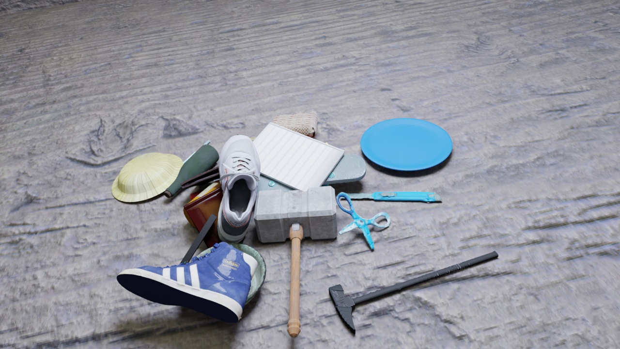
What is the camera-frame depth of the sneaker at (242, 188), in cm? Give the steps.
Opposite edges: (238, 134), (238, 242)
Physical size across the line of sight ≈ 21.5 cm
Size in pixels = 242 - 134 = 108 px
Focal length ≈ 440 px
Depth = focal length × physical size / size in pixels = 440 × 21.5 / 108 = 87.6 cm
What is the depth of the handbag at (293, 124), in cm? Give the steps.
Opposite edges: (273, 118), (315, 134)
Physical size across the line of sight ≈ 11.9 cm
Size in pixels = √((315 - 273)² + (134 - 118)²) = 45 px
Depth = focal length × physical size / size in pixels = 440 × 11.9 / 45 = 116.4 cm
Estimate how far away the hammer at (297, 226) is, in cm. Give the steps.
Opposite edges: (286, 190), (296, 337)
Physical size across the line of sight ≈ 27.3 cm
Size in pixels = √((296 - 286)² + (337 - 190)²) = 147 px
Depth = focal length × physical size / size in pixels = 440 × 27.3 / 147 = 81.7 cm
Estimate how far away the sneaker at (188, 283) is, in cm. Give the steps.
Opposite edges: (121, 271), (245, 305)
Physical size across the line of sight ≈ 22.4 cm
Size in pixels = √((245 - 121)² + (305 - 271)²) = 129 px
Depth = focal length × physical size / size in pixels = 440 × 22.4 / 129 = 76.4 cm
